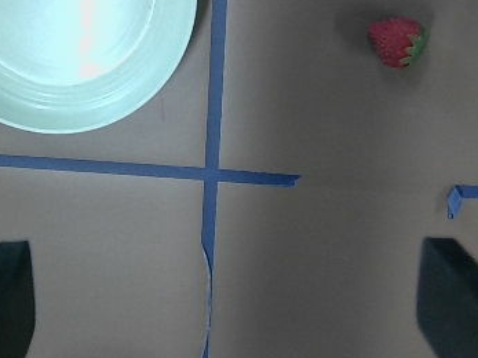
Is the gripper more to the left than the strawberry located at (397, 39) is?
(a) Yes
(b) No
a
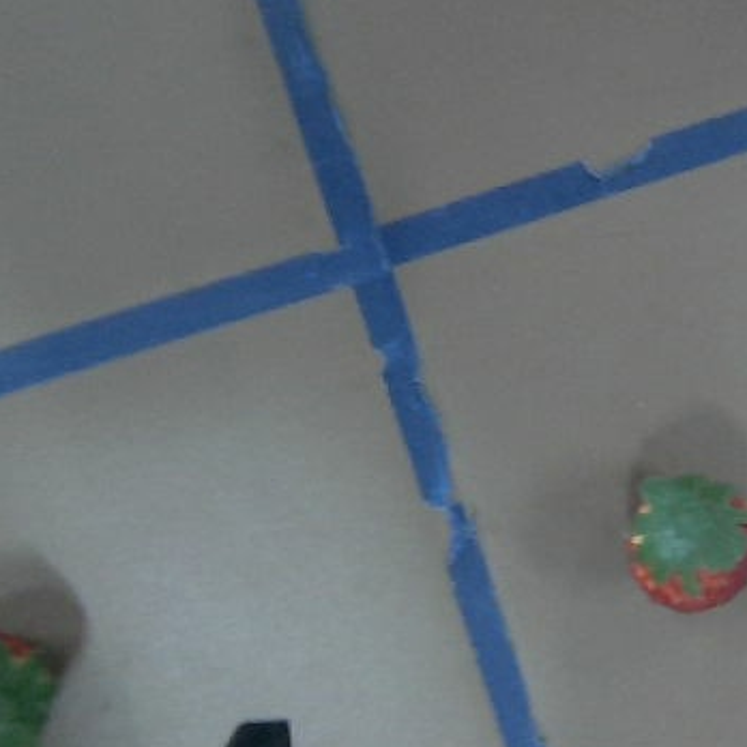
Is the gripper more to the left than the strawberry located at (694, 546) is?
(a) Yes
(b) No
a
